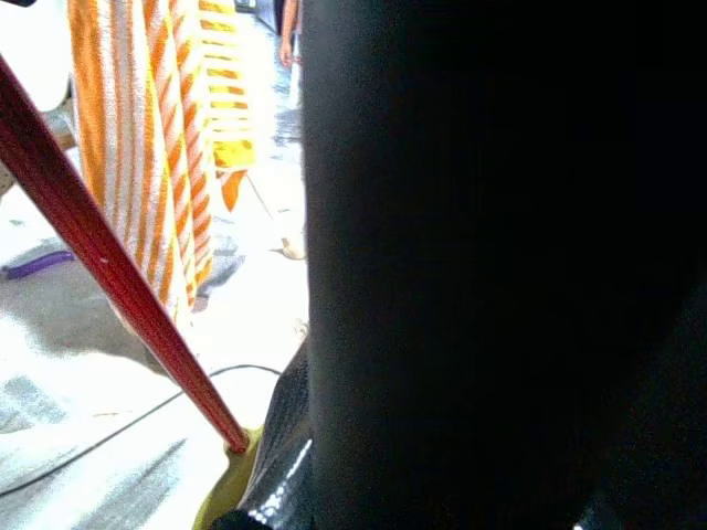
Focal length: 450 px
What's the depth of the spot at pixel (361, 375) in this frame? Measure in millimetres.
About 64 mm
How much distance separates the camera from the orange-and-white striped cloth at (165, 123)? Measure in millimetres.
About 772 mm
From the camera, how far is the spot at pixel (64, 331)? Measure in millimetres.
About 1002 mm
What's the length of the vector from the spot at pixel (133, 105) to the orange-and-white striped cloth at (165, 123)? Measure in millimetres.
About 57 mm
